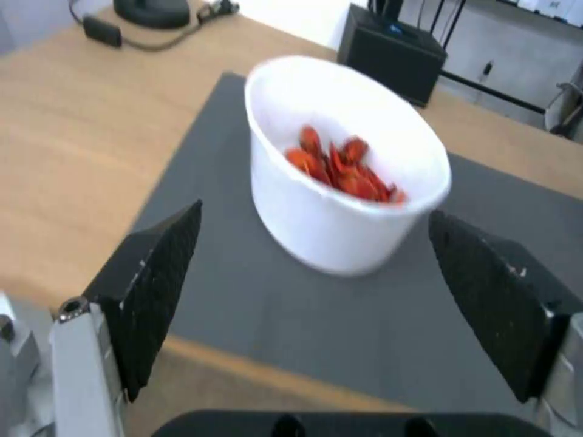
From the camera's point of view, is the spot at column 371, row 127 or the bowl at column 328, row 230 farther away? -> The spot at column 371, row 127.
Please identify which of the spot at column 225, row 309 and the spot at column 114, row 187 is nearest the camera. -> The spot at column 225, row 309.
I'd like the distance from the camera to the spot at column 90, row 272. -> About 0.252 meters.
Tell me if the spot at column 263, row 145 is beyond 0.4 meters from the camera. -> No.
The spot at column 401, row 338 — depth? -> About 0.290 meters.
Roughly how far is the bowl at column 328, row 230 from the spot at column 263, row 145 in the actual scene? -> About 0.082 meters.
